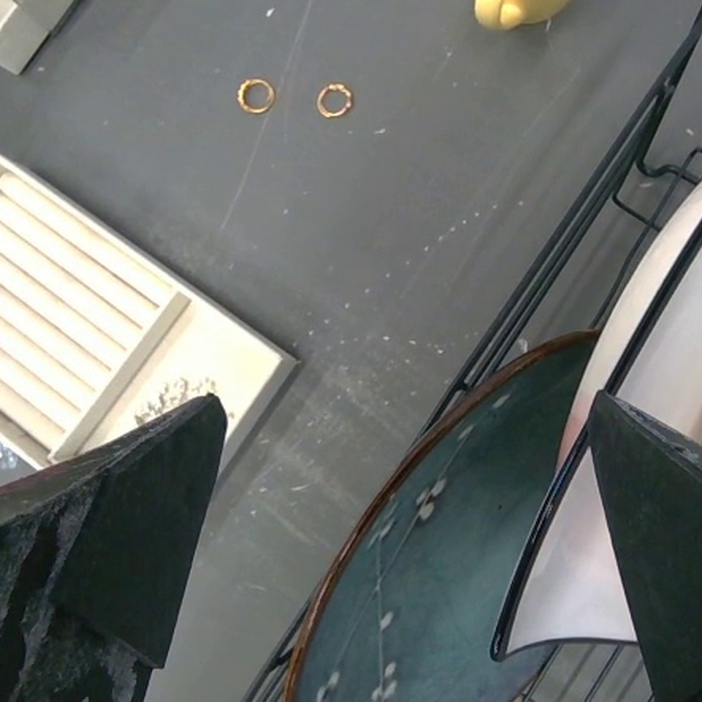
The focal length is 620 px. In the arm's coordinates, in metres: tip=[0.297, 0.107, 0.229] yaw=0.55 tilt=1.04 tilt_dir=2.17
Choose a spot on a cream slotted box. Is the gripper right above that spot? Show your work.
Cream slotted box: pixel (53, 330)
Going straight down, the gripper lands at: (437, 424)
Offset right in the picture ≈ -0.234 m
Offset up in the picture ≈ 0.054 m
Picture right, in the arm's axes = (cos(yaw), sin(yaw)) = (cos(0.55), sin(0.55)) = (0.853, 0.523)
Picture up, in the arm's axes = (-sin(yaw), cos(yaw)) = (-0.523, 0.853)
Move = offset right × picture right + offset up × picture up = -0.234 × (0.853, 0.523) + 0.054 × (-0.523, 0.853) = (-0.228, -0.076) m
Target = tip + move = (0.297, 0.107) + (-0.228, -0.076) = (0.069, 0.031) m
Distance to move = √((-0.228)² + (-0.076)²) = 0.240 m
Lined up (within 0.02 m)? 0.240 ≥ 0.02, so no
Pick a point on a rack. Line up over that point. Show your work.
Rack: pixel (602, 671)
Going straight down, the gripper lands at: (437, 424)
Offset right in the picture ≈ 0.089 m
Offset up in the picture ≈ -0.130 m
Picture right, in the arm's axes = (cos(yaw), sin(yaw)) = (cos(0.55), sin(0.55)) = (0.853, 0.523)
Picture up, in the arm's axes = (-sin(yaw), cos(yaw)) = (-0.523, 0.853)
Move = offset right × picture right + offset up × picture up = 0.089 × (0.853, 0.523) + (-0.130) × (-0.523, 0.853) = (0.144, -0.064) m
Target = tip + move = (0.297, 0.107) + (0.144, -0.064) = (0.441, 0.043) m
Distance to move = √(0.144² + (-0.064)²) = 0.158 m
Lined up before the move (within 0.02 m)? 0.158 ≥ 0.02, so no
